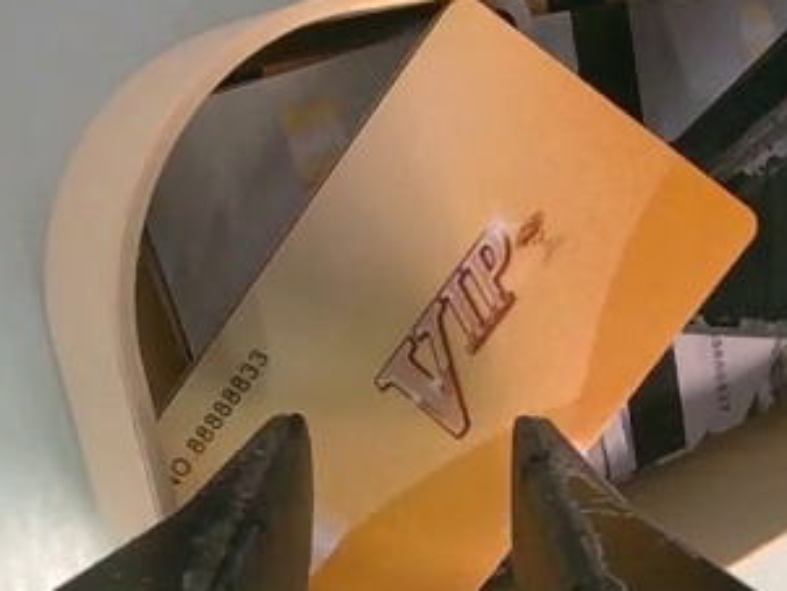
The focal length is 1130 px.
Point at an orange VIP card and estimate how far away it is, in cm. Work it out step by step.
Pixel: (508, 249)
Opposite edges: (293, 227), (580, 446)
Span in the image = sqrt((580 - 293)**2 + (446 - 227)**2) = 361 px
Actual span ~ 5.2 cm
Depth = focal length * actual span / span in the image = 1130 * 5.2 / 361 = 16.3 cm
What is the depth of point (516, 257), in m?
0.158
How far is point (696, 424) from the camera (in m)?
0.221
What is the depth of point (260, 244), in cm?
16.0
